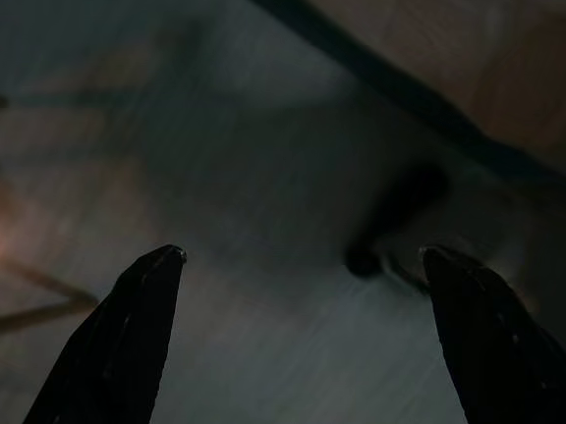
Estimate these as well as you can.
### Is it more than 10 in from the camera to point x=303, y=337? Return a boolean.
True

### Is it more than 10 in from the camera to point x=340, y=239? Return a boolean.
True

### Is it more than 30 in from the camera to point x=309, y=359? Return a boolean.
False

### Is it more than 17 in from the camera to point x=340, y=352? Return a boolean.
True

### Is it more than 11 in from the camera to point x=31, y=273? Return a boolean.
True

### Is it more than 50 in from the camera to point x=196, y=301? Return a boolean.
False

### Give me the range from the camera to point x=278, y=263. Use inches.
Its depth is about 23.7 in.

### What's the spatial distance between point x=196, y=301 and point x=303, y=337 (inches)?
My estimate is 6.9 in.

